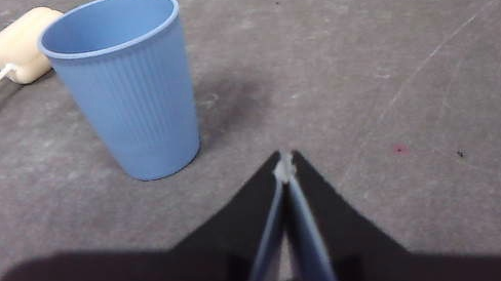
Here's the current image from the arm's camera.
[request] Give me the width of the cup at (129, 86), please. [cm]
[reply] 7.1 cm.
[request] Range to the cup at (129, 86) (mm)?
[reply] 263 mm.
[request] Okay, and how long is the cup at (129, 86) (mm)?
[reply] 124 mm.
